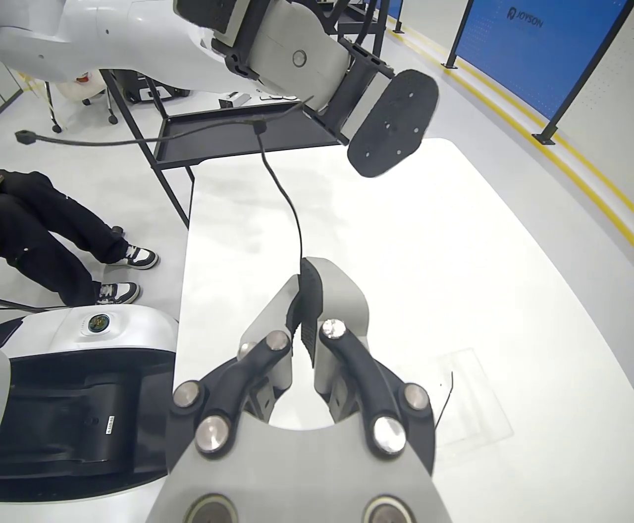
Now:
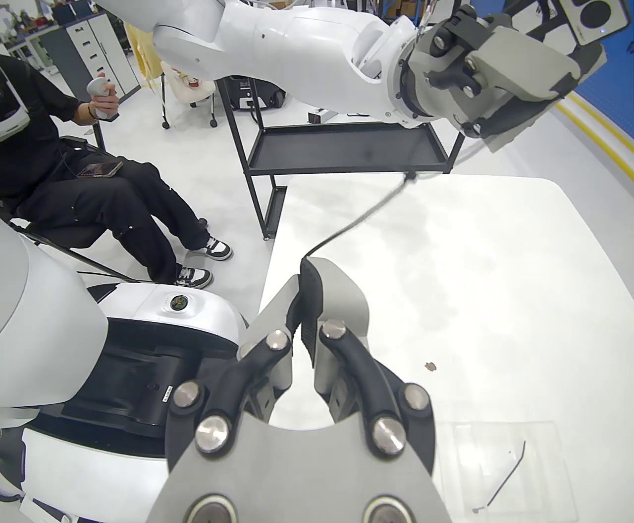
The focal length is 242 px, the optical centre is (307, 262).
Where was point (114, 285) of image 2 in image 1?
[19, 320]
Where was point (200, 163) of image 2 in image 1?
[104, 165]
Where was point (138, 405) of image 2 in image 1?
[80, 445]
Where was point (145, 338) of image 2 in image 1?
[69, 371]
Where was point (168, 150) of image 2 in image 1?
[61, 156]
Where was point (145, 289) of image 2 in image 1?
[57, 316]
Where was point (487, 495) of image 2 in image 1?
hidden
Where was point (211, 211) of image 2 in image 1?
[125, 216]
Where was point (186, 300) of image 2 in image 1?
[107, 319]
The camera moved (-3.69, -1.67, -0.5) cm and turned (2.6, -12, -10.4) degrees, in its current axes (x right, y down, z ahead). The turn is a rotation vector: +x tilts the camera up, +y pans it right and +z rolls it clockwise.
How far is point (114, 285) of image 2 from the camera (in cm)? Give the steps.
Match in image 1: (19, 320)
Lens distortion: too large to triangulate
Depth by eye ≈ 69.2 cm
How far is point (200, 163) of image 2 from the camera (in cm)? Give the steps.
Match in image 1: (104, 165)
Lens distortion: too large to triangulate
Depth by eye ≈ 152.3 cm
